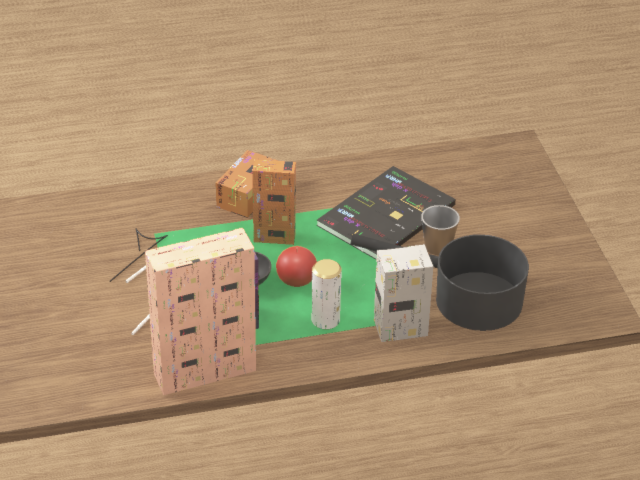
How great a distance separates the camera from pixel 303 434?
3.821m

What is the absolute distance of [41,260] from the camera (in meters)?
3.144

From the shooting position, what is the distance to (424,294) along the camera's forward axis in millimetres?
2923

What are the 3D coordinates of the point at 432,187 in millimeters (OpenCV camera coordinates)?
(231, -108, 3314)

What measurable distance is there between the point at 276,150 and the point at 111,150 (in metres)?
0.478

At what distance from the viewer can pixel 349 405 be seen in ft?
12.784

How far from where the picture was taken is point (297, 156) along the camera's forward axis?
465.8 cm

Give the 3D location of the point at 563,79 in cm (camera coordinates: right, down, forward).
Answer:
(75.3, -49.6, 498.1)

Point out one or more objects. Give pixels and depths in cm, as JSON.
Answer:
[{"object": "book", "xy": [384, 210], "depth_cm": 325.4}, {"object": "box", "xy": [202, 310], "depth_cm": 277.4}]

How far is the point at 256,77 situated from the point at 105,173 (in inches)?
25.33

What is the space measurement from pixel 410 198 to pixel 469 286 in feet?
0.904

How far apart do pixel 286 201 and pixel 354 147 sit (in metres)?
1.596

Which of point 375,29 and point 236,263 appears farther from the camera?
point 375,29

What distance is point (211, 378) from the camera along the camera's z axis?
2.886 meters

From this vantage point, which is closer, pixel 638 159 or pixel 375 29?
pixel 638 159

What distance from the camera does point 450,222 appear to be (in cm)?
317.8

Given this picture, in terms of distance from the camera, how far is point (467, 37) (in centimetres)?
515.5

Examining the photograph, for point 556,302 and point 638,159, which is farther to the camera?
point 638,159
